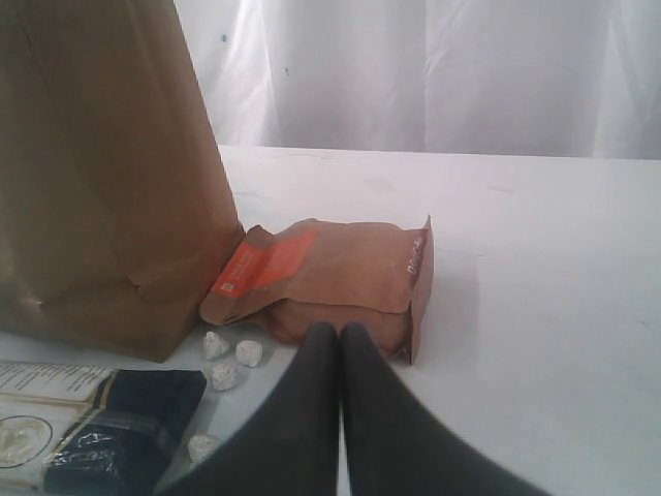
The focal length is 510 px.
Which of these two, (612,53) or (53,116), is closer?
(53,116)

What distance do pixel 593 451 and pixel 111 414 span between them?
0.288 m

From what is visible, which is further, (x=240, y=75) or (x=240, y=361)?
(x=240, y=75)

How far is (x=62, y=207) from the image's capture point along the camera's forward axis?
0.335 m

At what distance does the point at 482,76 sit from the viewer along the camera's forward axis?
0.746 m

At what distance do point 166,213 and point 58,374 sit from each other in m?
0.129

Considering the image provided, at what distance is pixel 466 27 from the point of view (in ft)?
2.362

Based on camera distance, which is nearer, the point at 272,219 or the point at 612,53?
the point at 272,219

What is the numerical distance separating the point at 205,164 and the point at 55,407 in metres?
0.196

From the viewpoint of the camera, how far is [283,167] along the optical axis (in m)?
0.704

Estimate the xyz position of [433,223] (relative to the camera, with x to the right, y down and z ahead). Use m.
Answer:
(0.112, -0.002, 0.548)

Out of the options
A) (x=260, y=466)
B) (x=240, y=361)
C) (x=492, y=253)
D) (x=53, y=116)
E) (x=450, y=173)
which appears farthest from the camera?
(x=450, y=173)

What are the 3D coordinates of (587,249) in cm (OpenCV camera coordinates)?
(24.6, 2.3, 49.1)

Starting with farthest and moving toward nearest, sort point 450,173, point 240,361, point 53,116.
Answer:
point 450,173
point 240,361
point 53,116

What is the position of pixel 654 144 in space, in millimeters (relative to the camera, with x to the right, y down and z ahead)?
(468, -117, 741)

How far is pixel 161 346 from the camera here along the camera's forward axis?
386mm

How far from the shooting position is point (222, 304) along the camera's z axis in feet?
1.351

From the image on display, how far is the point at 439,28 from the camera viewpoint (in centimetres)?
72.6

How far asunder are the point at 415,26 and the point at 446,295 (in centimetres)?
45.3

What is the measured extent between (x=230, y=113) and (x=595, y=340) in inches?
26.55

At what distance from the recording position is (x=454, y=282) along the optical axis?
45.5 centimetres

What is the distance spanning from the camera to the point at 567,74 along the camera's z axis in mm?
726

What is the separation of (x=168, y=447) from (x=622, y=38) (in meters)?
0.729
